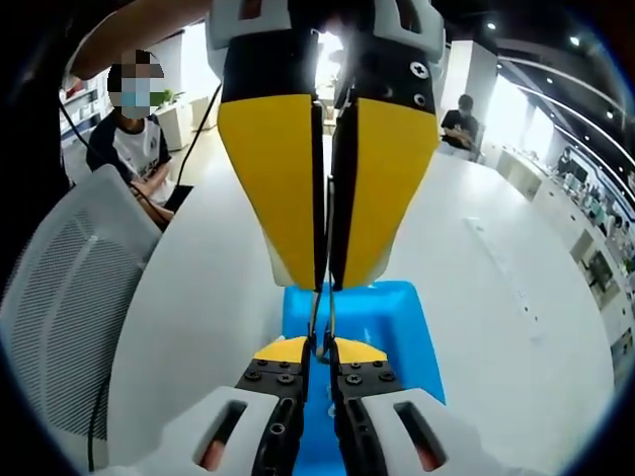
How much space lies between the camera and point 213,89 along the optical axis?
3.07m

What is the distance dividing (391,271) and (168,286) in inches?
11.40

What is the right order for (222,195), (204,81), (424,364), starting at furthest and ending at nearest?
(204,81) → (222,195) → (424,364)

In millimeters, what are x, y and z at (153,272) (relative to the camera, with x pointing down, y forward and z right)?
(47, 230, -227)

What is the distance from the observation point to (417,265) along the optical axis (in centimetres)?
27.6

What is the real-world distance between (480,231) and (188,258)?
52.7 centimetres

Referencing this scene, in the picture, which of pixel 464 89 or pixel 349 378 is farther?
pixel 464 89

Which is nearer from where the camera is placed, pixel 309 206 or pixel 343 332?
pixel 309 206

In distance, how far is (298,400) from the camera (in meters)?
0.06

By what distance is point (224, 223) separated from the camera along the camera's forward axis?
1.028 feet

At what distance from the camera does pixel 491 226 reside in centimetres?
37.5

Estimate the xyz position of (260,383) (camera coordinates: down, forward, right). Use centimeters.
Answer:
(5.2, 6.2, -2.1)

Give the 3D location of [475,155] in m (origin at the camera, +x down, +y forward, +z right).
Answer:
(-0.846, 1.613, 1.583)

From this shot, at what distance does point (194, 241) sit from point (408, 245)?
0.32 m

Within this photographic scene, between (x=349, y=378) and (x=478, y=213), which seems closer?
(x=349, y=378)

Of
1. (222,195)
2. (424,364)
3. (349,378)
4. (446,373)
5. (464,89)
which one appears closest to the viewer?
(349,378)

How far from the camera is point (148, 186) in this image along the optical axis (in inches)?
23.80

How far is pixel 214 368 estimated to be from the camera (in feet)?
0.53

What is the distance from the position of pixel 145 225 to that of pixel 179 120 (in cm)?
315.1

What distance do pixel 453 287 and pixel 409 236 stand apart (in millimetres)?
109

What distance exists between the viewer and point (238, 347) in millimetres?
180

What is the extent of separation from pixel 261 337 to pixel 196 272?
0.12m

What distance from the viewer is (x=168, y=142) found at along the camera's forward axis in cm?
237.5
